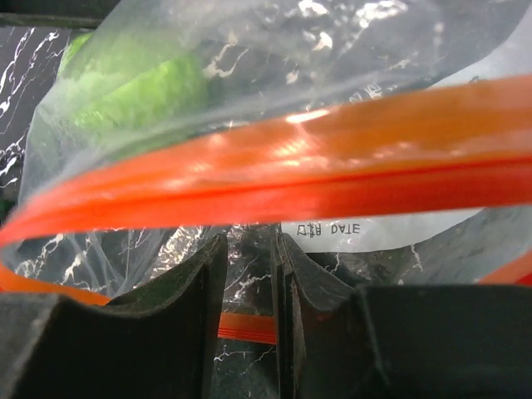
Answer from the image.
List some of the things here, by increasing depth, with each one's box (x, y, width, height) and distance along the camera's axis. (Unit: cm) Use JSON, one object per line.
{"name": "clear plastic zip bag", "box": [3, 0, 491, 296], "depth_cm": 20.4}
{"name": "green object", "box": [0, 199, 16, 25], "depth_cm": 31.4}

